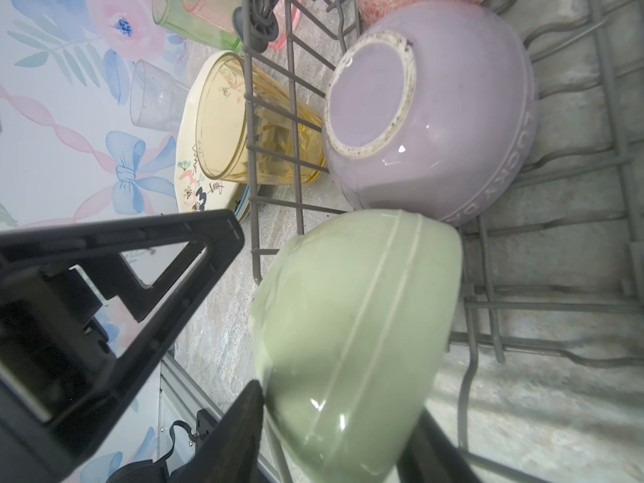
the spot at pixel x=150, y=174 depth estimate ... 545 millimeters
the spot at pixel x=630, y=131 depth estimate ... 116 millimeters
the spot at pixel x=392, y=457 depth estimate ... 76 millimeters
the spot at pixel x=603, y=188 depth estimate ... 121 millimeters
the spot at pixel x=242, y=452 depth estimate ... 71 millimeters
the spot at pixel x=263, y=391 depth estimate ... 91 millimeters
